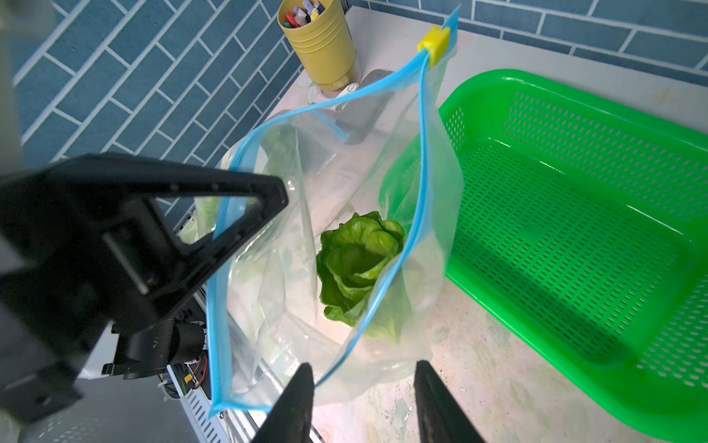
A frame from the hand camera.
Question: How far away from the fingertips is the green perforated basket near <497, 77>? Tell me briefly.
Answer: 39.7 centimeters.

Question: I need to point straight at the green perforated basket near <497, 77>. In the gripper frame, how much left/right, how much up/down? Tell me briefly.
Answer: Shift 19.0 centimeters to the right and 11.0 centimeters up.

